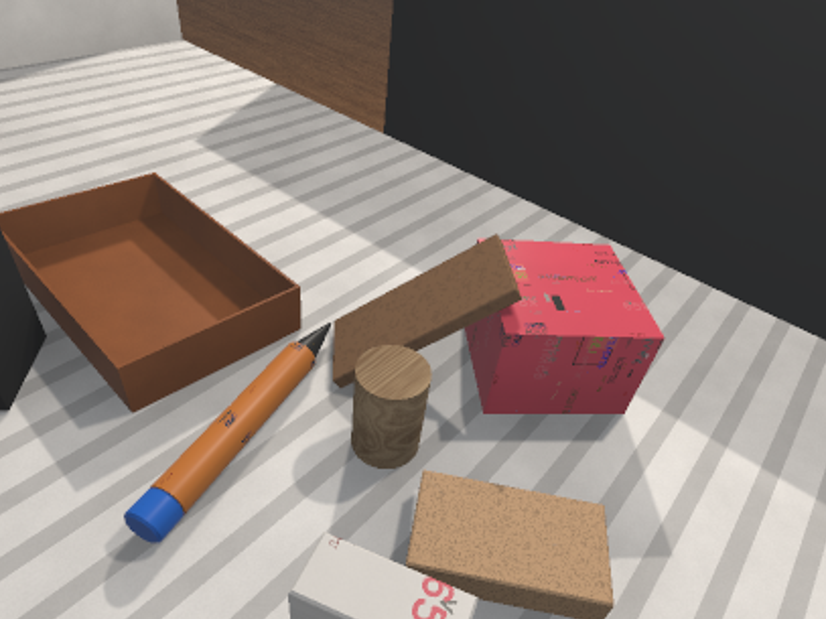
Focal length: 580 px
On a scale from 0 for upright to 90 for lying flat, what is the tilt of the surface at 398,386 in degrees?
90

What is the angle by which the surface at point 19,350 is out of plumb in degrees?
0

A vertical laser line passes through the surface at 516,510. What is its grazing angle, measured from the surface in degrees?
90

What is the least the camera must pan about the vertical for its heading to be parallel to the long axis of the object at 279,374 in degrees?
19

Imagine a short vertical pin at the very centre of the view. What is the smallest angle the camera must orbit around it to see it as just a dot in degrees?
51

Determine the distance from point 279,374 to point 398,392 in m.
0.065

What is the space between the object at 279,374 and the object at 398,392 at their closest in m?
0.032

